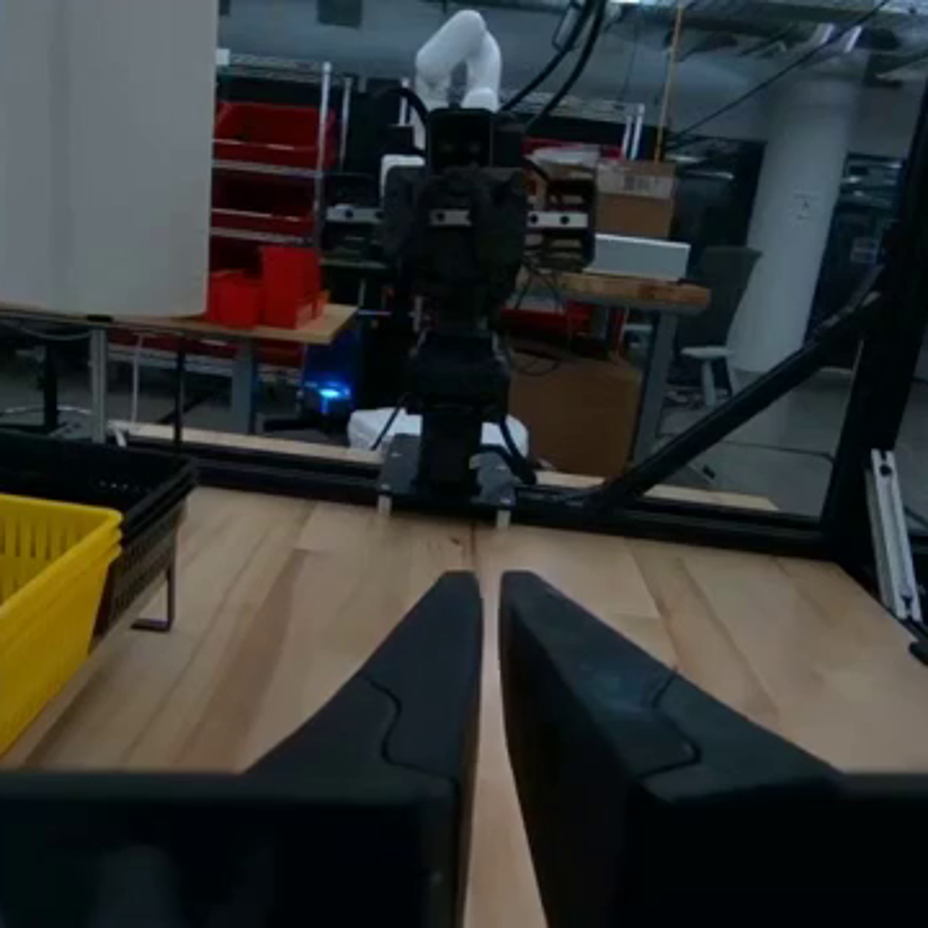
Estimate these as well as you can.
[INFO] the yellow basket seen at (24, 661) vert. offset from the gripper axis, wrist cam: down: 11.5 cm
[INFO] remaining fingertip advance to the yellow basket seen at (24, 661): 16.8 cm
[INFO] gripper lateral delta to the yellow basket seen at (24, 661): left: 15.9 cm
